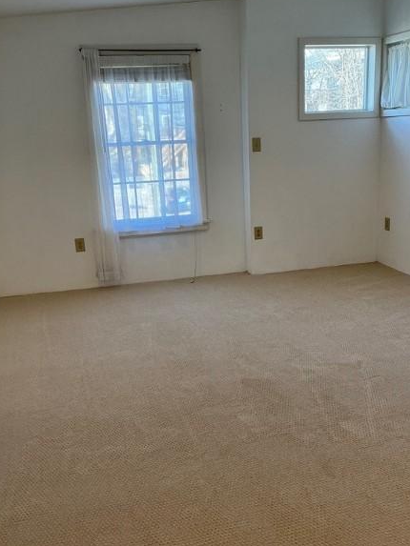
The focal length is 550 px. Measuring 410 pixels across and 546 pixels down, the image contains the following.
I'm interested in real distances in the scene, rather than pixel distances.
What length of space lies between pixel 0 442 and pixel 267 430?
3.94 ft

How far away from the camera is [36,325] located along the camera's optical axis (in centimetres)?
397

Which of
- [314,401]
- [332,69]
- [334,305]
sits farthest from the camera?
[332,69]

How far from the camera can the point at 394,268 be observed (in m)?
4.93

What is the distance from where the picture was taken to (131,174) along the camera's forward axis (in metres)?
4.60

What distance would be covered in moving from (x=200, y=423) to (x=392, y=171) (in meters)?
3.26

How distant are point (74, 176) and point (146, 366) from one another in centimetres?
209

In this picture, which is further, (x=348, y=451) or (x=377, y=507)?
(x=348, y=451)

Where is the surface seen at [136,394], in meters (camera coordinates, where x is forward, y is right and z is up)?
(2.86, -0.35, -0.63)

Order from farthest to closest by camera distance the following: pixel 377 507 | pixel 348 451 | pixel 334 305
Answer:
1. pixel 334 305
2. pixel 348 451
3. pixel 377 507

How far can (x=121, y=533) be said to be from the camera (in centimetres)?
189

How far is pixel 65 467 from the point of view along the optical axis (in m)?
2.28

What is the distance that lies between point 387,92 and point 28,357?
3596 mm

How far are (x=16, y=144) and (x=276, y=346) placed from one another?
2.69 metres

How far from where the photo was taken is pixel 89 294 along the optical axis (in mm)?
4629

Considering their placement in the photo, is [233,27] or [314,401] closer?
[314,401]

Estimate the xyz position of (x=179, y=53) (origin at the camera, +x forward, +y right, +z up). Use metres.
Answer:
(4.48, -0.20, 1.78)

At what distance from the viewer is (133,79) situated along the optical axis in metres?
4.42

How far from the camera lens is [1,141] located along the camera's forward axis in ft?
14.6

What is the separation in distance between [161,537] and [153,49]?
12.2ft

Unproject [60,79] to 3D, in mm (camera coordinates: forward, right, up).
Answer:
(4411, -1147, 1539)

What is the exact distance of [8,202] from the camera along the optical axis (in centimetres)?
455
